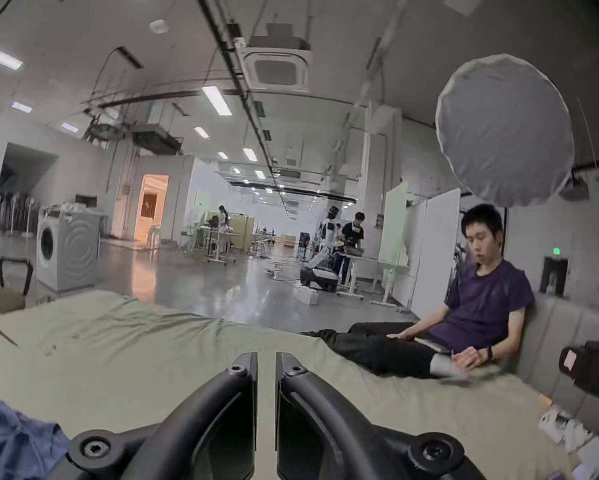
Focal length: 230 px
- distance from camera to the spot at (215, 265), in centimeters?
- Estimated at 500.6 centimeters.
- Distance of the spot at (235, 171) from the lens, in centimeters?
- About 761.8 centimeters from the camera.
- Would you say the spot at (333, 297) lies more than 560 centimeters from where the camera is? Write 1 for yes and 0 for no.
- 0
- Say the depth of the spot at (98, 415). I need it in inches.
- 9.6 inches, roughly.
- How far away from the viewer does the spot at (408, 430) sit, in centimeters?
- The depth is 40.3 centimeters.
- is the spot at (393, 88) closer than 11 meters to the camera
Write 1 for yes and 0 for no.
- 1
